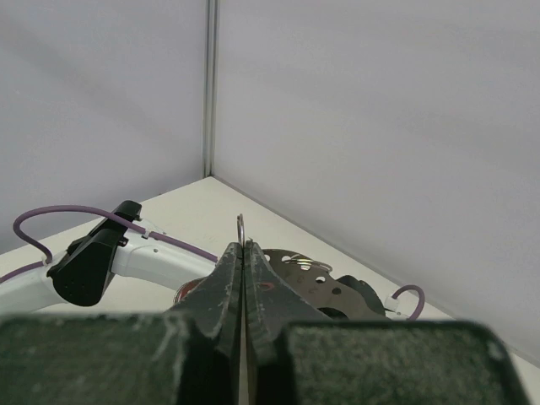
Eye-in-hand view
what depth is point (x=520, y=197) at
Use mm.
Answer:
650 millimeters
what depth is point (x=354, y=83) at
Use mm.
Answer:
789 millimeters
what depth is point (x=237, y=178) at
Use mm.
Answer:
1161 millimeters
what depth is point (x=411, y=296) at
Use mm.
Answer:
831 millimeters
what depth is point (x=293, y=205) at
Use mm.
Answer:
1026 millimeters
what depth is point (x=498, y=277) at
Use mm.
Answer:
715 millimeters
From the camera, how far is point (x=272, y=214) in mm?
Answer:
1068 millimeters
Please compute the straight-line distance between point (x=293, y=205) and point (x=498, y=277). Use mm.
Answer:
501 millimeters
